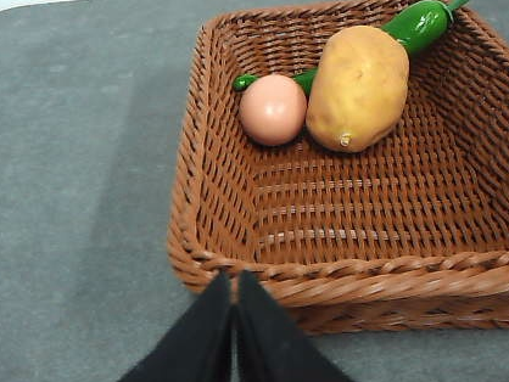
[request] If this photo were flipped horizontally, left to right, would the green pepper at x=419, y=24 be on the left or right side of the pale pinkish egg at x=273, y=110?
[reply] Left.
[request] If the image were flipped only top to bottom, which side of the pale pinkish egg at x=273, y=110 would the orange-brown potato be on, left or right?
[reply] Right.
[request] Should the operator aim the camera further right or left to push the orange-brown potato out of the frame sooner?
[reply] Left.
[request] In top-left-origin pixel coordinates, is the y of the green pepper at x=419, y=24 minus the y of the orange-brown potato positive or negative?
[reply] Negative.
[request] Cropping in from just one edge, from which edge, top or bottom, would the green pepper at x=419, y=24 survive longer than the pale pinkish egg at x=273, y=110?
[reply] Bottom.
